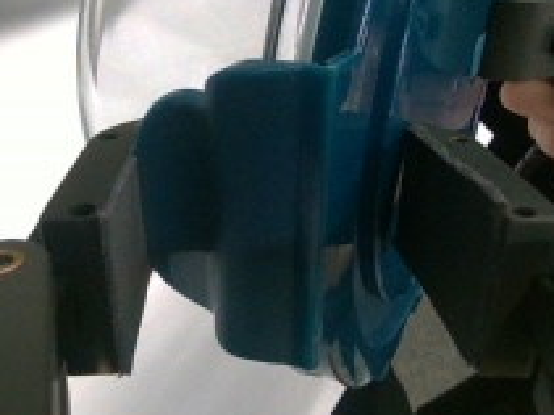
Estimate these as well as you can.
**Question:** Say the depth of the surface at <534, 87>. Use a full sentence.
**Answer:** The z-distance from the camera to the surface at <534, 87> is 10.0 in.

**Question:** please estimate depth for the surface at <66, 153>
Use a full sentence.
**Answer:** The surface at <66, 153> is at a depth of 10.4 in.

**Question:** How far does the camera sit from the surface at <182, 111>? Use a full sentence.
**Answer:** From where the picture was taken, the surface at <182, 111> is about 3.7 in away.

**Question:** What's the camera's distance to the surface at <431, 22>? Use a full sentence.
**Answer:** The z-distance from the camera to the surface at <431, 22> is 4.9 in.

